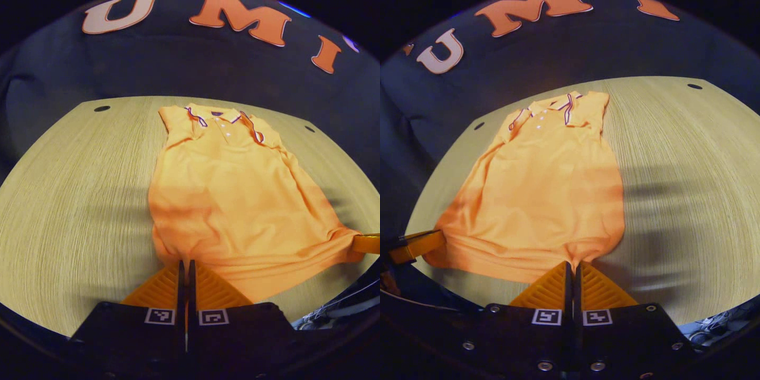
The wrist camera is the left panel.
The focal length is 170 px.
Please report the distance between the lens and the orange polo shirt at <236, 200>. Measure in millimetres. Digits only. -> 234
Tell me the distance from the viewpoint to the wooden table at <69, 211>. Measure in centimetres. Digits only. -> 19.0
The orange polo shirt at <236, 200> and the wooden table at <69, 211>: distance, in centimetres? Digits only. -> 23.8
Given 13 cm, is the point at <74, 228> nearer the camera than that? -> No
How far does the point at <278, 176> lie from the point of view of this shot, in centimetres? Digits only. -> 28.9
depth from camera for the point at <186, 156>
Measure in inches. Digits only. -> 11.5
